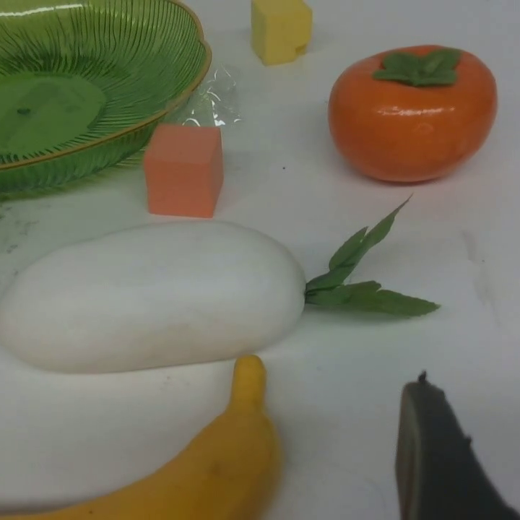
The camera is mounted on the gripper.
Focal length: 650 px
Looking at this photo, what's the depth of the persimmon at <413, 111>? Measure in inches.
12.8
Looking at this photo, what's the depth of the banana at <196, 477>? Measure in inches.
8.6
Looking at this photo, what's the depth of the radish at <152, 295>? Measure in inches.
10.2
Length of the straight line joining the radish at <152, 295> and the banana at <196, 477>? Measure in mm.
74
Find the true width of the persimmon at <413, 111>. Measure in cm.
8.5
